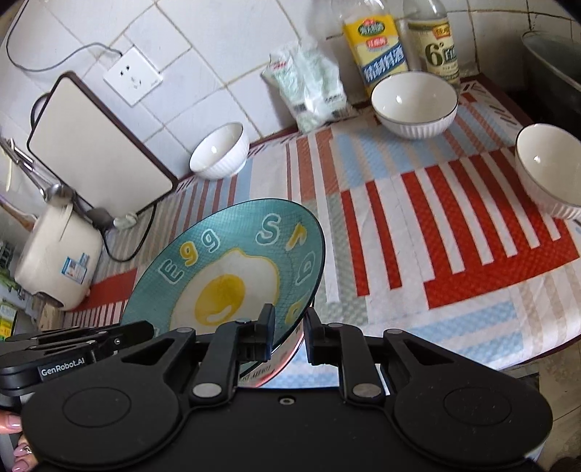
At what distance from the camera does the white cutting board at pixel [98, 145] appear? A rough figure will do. The camera is 0.43m from the white cutting board at pixel [98, 145].
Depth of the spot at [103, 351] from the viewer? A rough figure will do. Roughly 0.15m from the viewpoint.
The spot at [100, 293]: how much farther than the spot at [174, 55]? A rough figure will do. The spot at [100, 293] is farther by 0.21m.
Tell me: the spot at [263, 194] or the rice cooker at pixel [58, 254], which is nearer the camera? the spot at [263, 194]
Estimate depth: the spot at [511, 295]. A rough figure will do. It's roughly 0.19m from the lens.
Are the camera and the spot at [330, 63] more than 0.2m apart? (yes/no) yes
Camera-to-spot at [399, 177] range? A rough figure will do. About 0.31m from the camera.
